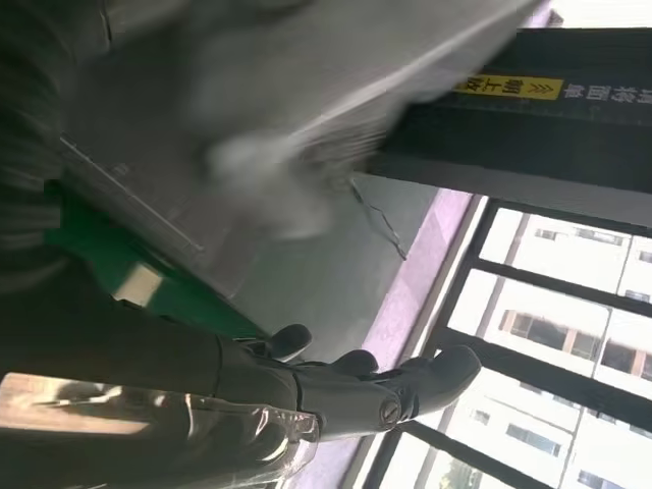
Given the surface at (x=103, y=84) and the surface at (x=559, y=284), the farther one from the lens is the surface at (x=559, y=284).
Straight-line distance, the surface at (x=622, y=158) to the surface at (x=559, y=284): 183.3 cm.
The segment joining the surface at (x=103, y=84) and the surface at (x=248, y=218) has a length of 13.6 cm.
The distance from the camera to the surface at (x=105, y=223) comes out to 26.3 cm.
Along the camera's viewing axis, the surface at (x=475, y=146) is 27.5 cm out.
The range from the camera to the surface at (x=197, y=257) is 31.6 cm.
